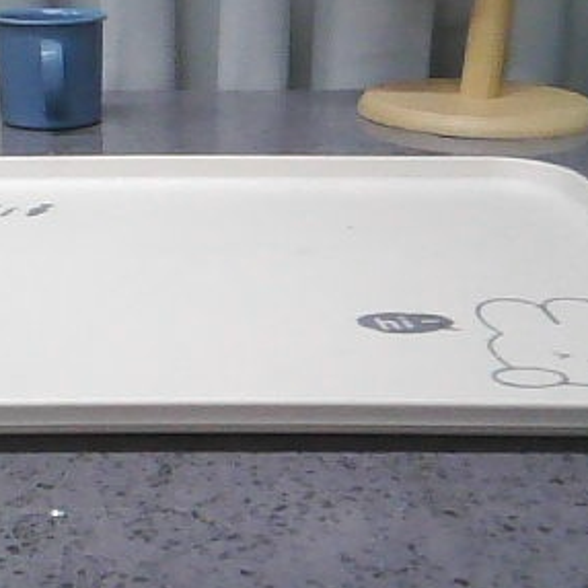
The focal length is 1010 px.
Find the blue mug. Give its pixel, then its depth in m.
(50, 58), 0.605 m
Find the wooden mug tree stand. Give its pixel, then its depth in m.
(484, 105), 0.663 m
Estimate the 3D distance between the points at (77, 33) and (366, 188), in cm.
22.5
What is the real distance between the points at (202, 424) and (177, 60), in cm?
61.3
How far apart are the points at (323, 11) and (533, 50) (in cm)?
16.1
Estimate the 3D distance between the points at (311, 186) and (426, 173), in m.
0.06
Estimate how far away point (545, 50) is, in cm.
77.0
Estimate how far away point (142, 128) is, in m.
0.78
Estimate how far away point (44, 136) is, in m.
0.64
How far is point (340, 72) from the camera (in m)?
0.78
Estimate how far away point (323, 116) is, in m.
0.80
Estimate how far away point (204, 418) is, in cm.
26.4
